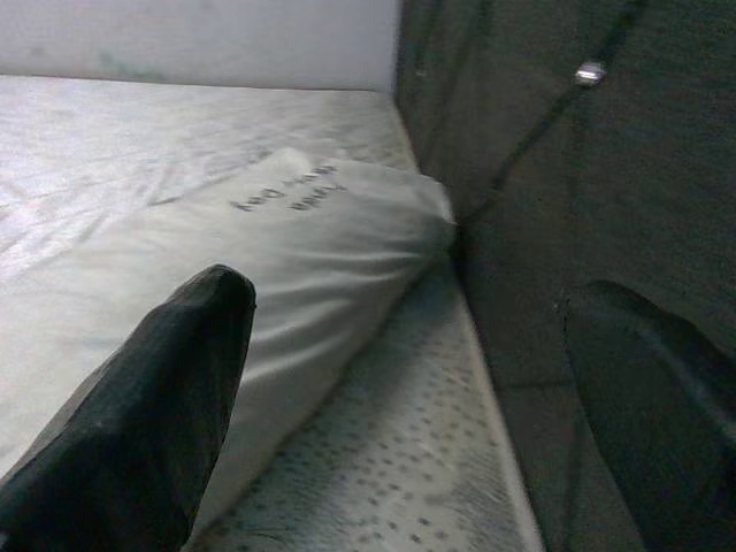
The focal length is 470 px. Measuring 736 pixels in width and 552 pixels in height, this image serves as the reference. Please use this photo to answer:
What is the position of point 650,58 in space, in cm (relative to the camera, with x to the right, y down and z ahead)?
(16.5, -12.5, 27.2)

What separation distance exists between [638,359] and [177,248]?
0.423m

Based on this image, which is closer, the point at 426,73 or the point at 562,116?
the point at 562,116

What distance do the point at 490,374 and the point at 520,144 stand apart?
244mm

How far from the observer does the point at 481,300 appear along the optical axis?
554mm

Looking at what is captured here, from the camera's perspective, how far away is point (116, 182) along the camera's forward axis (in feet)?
2.828

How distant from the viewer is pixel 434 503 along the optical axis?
410mm

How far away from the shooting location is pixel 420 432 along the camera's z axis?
0.465 m

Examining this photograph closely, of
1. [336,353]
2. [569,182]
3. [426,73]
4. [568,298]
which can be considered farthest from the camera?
[426,73]

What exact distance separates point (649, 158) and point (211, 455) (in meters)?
0.286

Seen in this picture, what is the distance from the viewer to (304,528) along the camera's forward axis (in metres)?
0.388

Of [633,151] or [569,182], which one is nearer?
[633,151]

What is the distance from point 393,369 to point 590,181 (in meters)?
0.294

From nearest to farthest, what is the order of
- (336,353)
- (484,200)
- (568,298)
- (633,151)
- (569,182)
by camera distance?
1. (568,298)
2. (633,151)
3. (569,182)
4. (336,353)
5. (484,200)

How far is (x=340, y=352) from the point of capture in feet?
1.480

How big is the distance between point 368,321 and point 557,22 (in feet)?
1.046

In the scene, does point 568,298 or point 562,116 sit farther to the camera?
point 562,116

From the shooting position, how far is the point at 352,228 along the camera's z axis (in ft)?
1.678

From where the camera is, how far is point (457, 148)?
2.177ft

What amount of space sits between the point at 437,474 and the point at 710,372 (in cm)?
40.5

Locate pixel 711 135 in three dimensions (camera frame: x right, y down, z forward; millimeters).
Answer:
(168, -67, 228)

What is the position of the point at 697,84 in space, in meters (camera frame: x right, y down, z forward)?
(0.168, -0.096, 0.238)

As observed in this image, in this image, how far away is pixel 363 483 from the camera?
0.422m
